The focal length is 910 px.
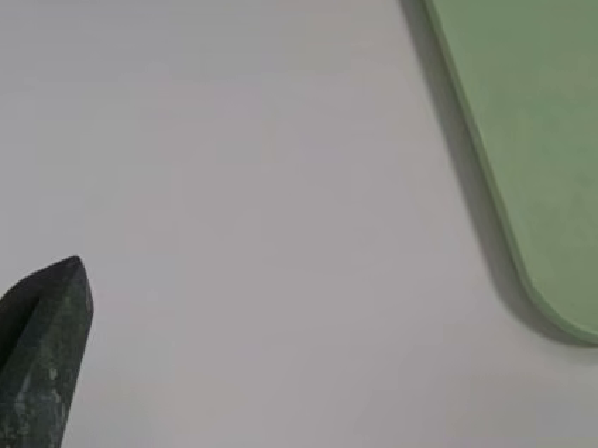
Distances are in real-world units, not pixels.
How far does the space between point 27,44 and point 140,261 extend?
0.100 metres

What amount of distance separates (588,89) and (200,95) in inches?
6.21

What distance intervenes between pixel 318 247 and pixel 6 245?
4.28 inches

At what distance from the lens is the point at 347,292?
1.071 feet

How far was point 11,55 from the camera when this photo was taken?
35.7 centimetres

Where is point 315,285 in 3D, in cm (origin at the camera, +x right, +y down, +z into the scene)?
(0.6, 2.3, 32.7)

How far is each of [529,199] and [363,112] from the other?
0.073 m

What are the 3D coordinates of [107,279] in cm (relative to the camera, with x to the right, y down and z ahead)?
(-6.6, 2.0, 32.0)

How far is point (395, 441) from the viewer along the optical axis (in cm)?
30.3

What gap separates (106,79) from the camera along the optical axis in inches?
14.01

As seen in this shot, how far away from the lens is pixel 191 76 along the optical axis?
0.361 metres

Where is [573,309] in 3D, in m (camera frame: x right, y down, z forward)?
(0.102, 0.032, 0.330)

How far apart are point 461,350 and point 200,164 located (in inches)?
4.64

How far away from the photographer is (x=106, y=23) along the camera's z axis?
1.207 ft

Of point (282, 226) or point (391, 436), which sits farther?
point (282, 226)

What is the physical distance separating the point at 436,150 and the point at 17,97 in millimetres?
158

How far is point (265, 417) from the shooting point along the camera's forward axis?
30.3 cm

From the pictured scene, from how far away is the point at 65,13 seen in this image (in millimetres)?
368

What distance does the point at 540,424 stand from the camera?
311 millimetres
